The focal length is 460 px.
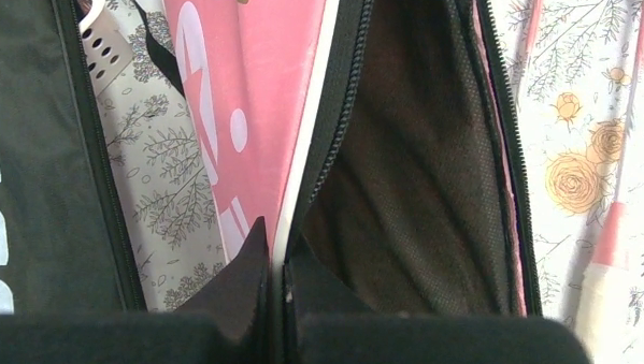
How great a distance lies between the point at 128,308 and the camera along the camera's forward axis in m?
0.272

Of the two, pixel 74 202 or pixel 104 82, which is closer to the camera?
pixel 74 202

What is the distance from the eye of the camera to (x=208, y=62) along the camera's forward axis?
6.30 inches

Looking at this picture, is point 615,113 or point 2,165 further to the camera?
point 615,113

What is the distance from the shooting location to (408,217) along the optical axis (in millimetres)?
208

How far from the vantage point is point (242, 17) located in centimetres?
12.8

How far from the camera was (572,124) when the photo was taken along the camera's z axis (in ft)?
1.142

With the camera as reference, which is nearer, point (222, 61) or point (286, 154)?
point (286, 154)

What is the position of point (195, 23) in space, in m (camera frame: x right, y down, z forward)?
(-0.048, -0.060, 0.170)

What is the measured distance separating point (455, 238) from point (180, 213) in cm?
20.9

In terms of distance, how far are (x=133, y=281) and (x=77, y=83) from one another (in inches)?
4.81

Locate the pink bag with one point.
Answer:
[259, 57]

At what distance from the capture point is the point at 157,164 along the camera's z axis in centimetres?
33.5

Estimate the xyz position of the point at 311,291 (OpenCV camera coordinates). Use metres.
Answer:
(-0.002, 0.021, 0.088)

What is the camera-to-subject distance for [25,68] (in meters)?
0.240

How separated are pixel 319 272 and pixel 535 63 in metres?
0.318

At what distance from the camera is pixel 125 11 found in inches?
13.64
